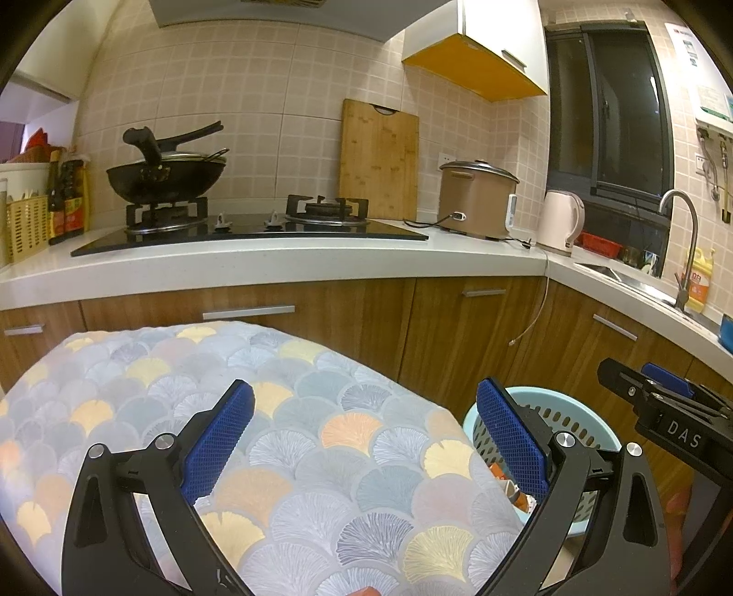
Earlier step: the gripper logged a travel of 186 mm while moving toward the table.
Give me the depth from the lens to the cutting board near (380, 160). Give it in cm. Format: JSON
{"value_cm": 92.3}
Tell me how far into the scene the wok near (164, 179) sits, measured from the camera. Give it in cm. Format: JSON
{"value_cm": 40.2}
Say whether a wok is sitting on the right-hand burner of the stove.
No, there is no wok on the right-hand burner.
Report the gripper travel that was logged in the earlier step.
186 mm
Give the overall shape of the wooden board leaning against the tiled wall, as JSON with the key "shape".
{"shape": "rectangular"}
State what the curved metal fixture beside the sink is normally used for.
It is normally used to supply water for washing and rinsing.
